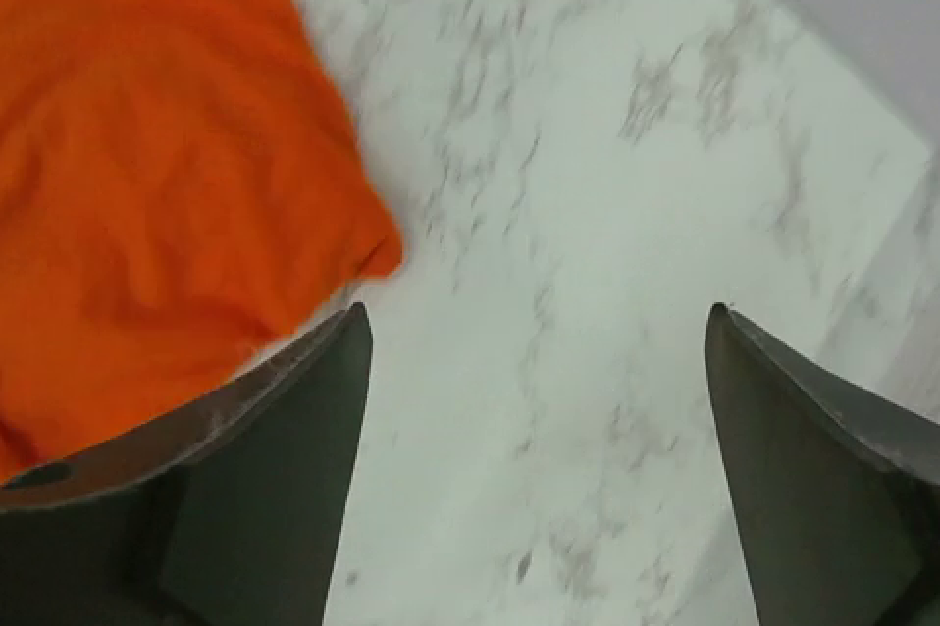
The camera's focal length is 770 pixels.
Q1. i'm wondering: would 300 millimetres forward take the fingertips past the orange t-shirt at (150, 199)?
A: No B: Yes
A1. B

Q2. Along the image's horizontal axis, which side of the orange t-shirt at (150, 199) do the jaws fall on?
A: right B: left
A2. A

